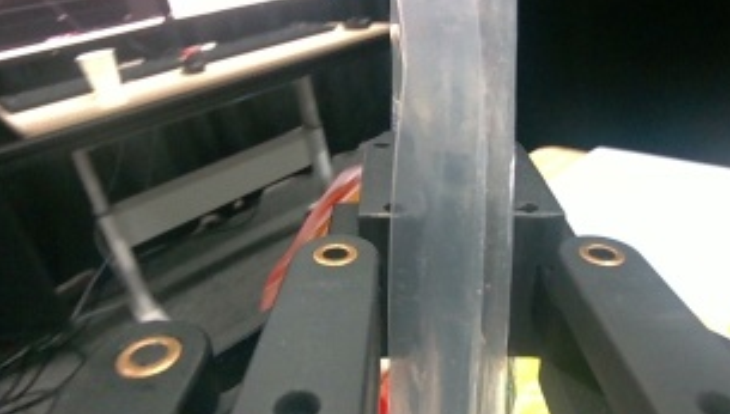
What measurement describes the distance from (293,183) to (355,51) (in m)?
1.230

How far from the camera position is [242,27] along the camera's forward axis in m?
1.760

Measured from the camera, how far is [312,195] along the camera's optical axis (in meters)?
2.354

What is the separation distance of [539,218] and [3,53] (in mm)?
1598

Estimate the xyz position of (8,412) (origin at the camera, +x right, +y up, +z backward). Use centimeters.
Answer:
(-91.6, -53.1, -142.1)

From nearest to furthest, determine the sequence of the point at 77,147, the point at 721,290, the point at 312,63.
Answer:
the point at 721,290, the point at 77,147, the point at 312,63

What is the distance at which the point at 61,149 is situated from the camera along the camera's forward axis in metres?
0.949

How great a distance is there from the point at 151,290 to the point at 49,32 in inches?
33.93

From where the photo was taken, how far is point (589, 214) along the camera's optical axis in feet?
1.781

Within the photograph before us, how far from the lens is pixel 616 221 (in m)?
0.521

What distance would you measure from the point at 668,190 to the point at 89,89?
129.3 cm

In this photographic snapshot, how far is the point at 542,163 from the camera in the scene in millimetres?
706

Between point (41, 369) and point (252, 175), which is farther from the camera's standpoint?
point (252, 175)

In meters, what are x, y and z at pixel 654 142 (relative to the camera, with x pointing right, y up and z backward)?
(0.522, 0.116, -0.891)

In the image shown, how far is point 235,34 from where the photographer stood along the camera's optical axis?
1.744 m

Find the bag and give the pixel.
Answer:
[451,151]

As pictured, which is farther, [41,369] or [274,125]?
[274,125]

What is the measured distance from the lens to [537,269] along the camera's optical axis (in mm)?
85
